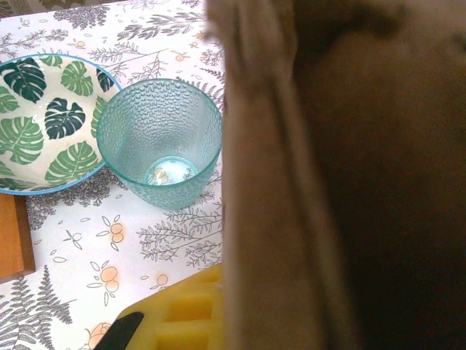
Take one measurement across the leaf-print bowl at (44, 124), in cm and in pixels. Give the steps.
True span ≈ 11.1 cm
Edges: (59, 55), (59, 189)
Span in the image = 189 - 55 = 134 px
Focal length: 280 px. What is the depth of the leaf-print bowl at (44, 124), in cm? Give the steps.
Depth = focal length * true span / span in the image = 280 * 11.1 / 134 = 23.2 cm
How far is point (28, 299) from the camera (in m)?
0.215
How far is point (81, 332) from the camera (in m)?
0.212
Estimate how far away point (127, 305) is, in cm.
22.3
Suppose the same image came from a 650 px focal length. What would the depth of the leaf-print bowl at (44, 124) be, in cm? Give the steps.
Depth = focal length * true span / span in the image = 650 * 11.1 / 134 = 53.8 cm
